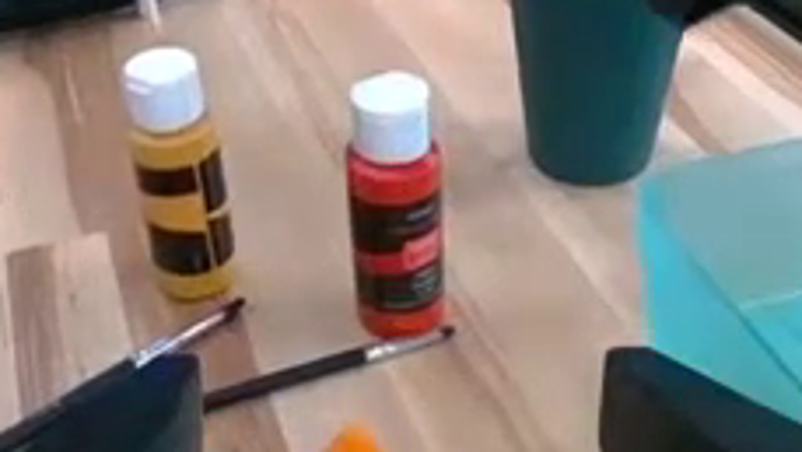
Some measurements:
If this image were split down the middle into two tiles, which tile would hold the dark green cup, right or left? Right
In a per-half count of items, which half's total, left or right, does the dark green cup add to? Right
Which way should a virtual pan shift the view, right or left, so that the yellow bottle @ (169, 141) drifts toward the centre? Left
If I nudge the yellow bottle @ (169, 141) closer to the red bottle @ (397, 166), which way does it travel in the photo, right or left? Right
